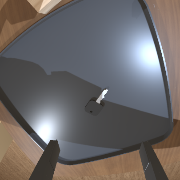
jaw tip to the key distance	3.6 in
